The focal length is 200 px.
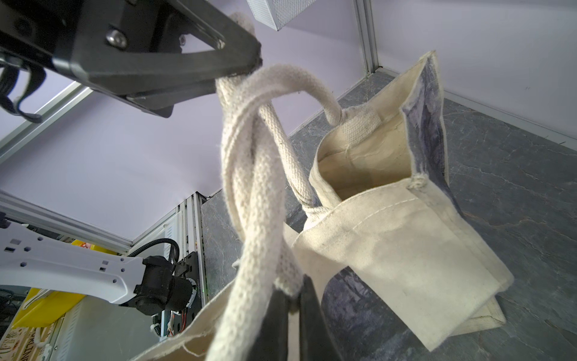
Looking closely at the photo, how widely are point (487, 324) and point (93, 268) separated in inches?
22.07

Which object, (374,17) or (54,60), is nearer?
(54,60)

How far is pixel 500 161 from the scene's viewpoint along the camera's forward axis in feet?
1.165

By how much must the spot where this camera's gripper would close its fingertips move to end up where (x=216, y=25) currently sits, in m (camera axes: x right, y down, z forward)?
(-0.037, -0.120, 0.006)

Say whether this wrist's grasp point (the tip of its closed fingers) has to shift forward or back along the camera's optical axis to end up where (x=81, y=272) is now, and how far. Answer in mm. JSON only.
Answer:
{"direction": "forward", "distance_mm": 202}

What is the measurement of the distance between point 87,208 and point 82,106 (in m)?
0.301

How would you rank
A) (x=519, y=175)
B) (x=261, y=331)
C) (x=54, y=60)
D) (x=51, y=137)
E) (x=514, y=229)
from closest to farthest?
(x=261, y=331) → (x=54, y=60) → (x=514, y=229) → (x=519, y=175) → (x=51, y=137)

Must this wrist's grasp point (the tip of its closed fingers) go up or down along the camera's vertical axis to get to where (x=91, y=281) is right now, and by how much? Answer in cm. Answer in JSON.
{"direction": "down", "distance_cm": 10.2}

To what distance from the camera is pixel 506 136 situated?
1.221ft

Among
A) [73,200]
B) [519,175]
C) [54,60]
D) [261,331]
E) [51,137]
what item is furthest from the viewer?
[73,200]

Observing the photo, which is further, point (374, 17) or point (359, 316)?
point (374, 17)

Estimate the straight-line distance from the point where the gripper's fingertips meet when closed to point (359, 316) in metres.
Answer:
0.299

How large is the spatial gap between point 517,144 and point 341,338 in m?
0.434

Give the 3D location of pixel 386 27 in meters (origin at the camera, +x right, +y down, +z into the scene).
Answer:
(0.261, -0.375, 0.555)

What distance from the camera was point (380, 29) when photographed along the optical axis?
0.577 m

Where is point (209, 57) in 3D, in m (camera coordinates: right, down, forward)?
(-0.040, -0.054, 0.100)

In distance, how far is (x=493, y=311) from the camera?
0.855ft

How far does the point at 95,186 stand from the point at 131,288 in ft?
1.265

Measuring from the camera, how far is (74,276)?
29.1cm

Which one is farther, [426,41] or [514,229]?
[426,41]

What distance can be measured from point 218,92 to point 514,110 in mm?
555

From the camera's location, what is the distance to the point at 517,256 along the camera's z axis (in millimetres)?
282

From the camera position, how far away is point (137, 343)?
0.483 m

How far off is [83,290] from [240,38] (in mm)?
419

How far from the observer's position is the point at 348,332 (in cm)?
31.7

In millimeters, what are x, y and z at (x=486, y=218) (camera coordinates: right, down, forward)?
(309, 66, 321)

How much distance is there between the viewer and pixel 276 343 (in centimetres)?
5.7
